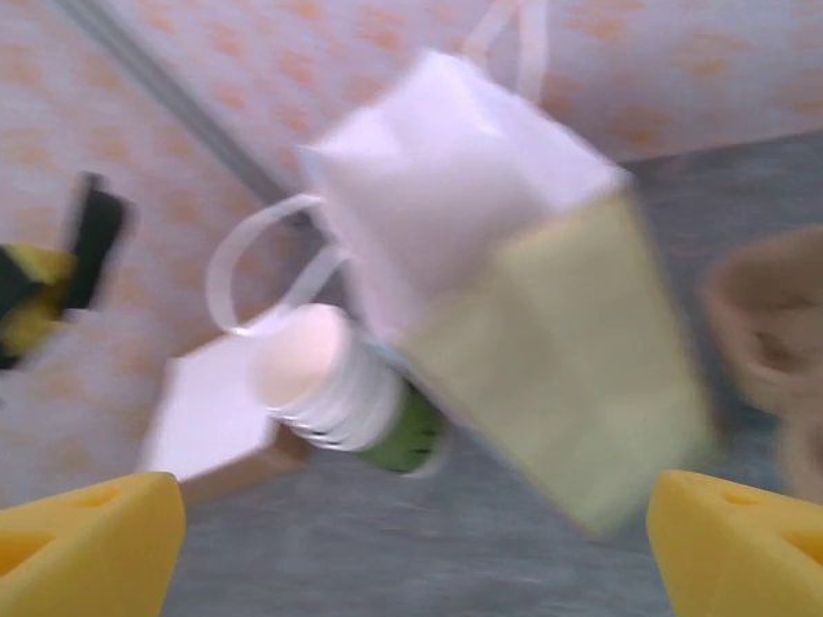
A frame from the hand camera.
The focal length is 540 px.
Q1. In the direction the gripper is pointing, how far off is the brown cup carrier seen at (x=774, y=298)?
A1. 24.6 centimeters

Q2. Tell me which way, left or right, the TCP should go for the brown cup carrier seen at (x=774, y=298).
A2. Right

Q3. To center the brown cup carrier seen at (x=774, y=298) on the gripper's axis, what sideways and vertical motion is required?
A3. Right: 23.8 centimeters and down: 8.4 centimeters

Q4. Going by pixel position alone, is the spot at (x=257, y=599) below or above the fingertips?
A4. Below

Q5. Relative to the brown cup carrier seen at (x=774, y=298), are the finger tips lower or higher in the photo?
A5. Lower

